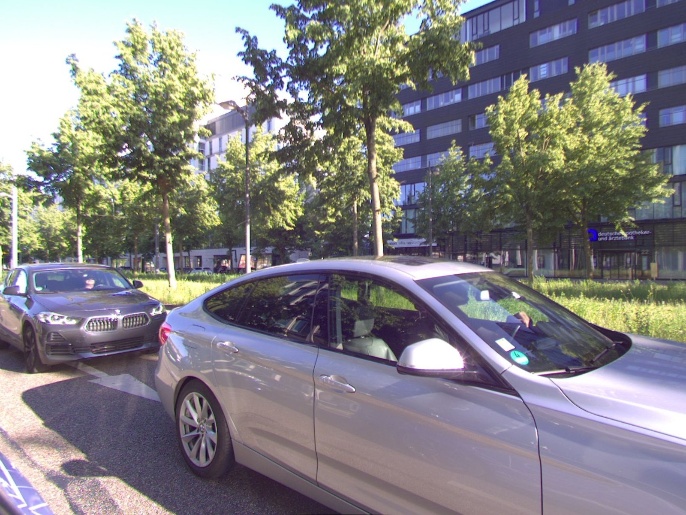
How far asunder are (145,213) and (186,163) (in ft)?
101

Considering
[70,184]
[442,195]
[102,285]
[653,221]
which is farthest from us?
[653,221]

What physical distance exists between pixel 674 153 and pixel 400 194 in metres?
25.4

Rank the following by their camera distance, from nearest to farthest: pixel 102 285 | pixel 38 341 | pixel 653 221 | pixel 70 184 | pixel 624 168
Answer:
pixel 38 341 → pixel 102 285 → pixel 70 184 → pixel 624 168 → pixel 653 221

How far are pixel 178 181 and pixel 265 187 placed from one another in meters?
13.7

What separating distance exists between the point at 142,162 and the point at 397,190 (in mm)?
15419

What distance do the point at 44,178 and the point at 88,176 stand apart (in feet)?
10.8

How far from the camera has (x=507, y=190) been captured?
17882 mm

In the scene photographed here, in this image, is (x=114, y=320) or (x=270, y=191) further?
(x=270, y=191)

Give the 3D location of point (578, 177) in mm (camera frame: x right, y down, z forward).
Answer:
(9650, -3203, 17568)

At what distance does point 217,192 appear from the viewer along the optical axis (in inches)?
1245

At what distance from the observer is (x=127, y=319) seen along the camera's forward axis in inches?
250

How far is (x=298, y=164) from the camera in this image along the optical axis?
11.9m

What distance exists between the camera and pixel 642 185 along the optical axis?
1030 inches

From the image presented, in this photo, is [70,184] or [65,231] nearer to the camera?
[70,184]

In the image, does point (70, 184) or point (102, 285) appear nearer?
point (102, 285)

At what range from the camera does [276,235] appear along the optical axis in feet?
148

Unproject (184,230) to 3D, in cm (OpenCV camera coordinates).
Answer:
(-1384, -231, 3717)

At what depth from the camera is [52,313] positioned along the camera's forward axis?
5763 mm

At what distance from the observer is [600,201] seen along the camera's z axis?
25.5 m

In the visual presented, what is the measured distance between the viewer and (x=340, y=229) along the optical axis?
3727 cm

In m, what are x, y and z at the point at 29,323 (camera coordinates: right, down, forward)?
(-4.48, 0.92, 6.10)

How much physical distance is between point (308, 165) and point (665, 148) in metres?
37.3
